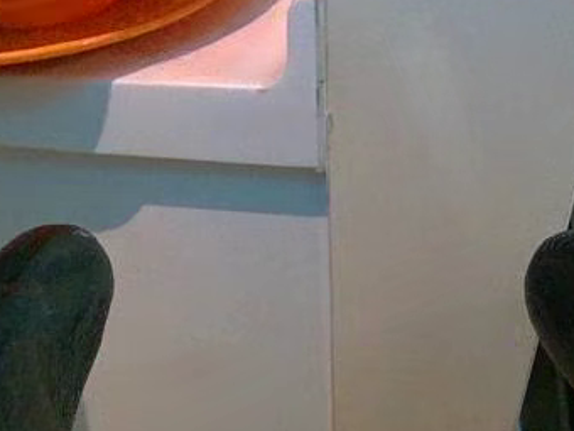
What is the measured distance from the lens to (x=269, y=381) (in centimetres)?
34.8

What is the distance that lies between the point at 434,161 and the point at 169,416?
0.23 meters

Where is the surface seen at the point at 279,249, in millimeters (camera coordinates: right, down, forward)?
(-3, 14, 290)

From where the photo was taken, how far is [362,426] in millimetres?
349

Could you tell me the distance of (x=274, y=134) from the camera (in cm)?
24.7

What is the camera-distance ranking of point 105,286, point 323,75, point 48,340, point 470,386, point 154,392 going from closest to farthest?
point 48,340, point 105,286, point 323,75, point 470,386, point 154,392

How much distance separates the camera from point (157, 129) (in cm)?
25.6

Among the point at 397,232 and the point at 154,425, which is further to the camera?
the point at 154,425

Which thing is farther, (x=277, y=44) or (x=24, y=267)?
(x=277, y=44)

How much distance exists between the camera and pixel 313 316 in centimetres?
31.1

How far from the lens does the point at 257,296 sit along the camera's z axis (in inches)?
12.26

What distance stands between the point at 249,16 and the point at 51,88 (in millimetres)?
90

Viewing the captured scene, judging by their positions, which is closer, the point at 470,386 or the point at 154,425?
the point at 470,386

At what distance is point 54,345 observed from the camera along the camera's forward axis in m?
0.08

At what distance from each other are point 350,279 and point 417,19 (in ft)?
0.39

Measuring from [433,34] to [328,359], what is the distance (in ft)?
0.56

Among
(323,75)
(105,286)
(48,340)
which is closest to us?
(48,340)

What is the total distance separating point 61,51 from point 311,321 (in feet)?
0.52

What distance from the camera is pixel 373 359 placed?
0.32 metres

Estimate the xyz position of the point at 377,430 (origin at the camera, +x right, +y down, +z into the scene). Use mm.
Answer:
(45, 108, 348)

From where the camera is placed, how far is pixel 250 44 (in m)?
0.27

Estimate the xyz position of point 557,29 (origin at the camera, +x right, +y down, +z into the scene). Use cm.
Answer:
(8.1, -5.5, 20.4)

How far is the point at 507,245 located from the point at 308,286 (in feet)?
0.29
